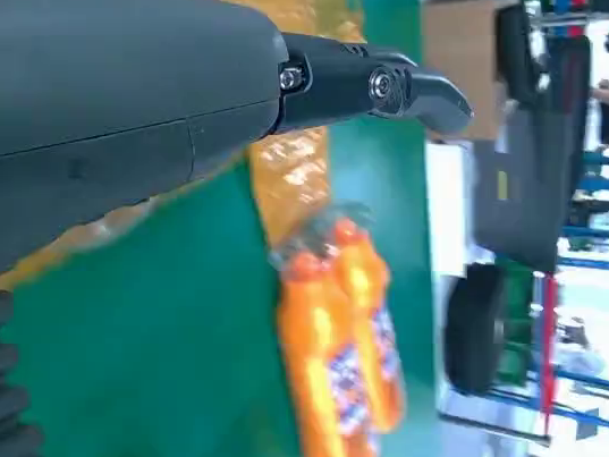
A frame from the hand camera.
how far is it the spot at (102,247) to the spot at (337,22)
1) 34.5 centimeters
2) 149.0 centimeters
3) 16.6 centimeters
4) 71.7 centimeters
1
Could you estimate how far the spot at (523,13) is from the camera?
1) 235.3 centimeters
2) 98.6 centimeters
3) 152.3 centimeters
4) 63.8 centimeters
4
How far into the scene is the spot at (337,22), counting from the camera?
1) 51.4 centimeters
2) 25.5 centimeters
1
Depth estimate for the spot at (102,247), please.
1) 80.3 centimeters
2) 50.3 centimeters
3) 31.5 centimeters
3
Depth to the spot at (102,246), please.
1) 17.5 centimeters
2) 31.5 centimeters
2
